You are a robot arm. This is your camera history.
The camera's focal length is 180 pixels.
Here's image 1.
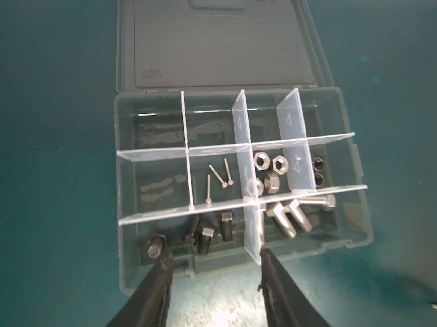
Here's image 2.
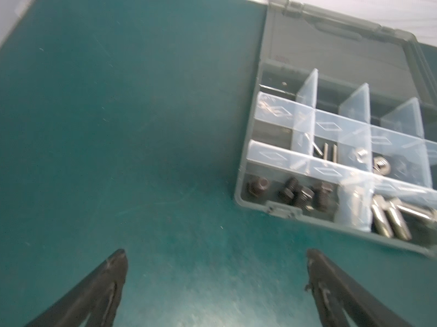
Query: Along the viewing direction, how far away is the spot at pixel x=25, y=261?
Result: 20.2 cm
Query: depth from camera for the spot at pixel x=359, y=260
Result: 24.0 cm
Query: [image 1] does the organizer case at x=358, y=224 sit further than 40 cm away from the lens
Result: no
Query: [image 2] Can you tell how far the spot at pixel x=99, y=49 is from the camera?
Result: 29.1 cm
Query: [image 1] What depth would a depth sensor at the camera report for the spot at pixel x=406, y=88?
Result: 33.8 cm
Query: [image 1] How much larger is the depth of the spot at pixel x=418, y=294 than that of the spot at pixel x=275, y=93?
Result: 4.0 cm
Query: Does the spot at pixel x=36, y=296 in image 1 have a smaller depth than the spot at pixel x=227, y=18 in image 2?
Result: yes
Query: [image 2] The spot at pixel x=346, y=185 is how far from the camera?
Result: 24.6 cm
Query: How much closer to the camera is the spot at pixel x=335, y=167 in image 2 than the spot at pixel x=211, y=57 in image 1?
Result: 6.4 cm
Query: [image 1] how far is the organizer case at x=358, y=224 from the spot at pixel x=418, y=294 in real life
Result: 16.3 cm
